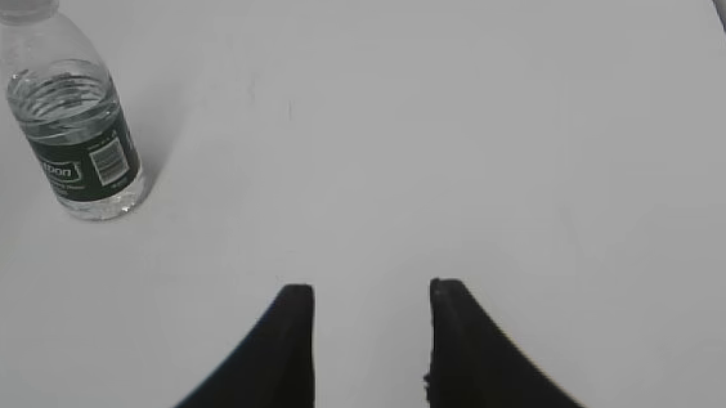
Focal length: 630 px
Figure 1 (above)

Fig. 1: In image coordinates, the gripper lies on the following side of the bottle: right.
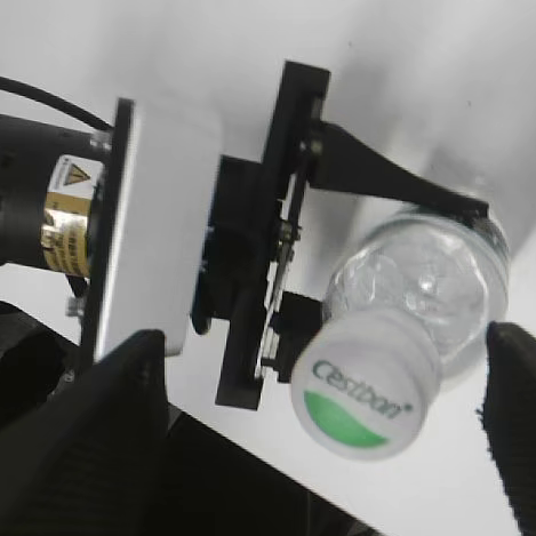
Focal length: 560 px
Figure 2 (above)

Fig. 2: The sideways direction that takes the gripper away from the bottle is left.
